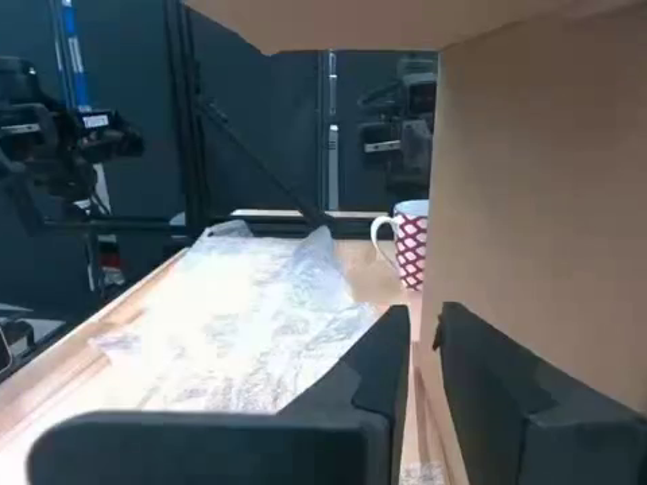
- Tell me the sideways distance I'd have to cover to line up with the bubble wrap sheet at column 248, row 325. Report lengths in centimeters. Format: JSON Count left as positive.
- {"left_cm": 15.7}
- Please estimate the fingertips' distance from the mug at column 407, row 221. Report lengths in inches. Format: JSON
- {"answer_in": 17.2}
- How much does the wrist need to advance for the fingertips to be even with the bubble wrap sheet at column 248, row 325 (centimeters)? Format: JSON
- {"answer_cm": 32.9}
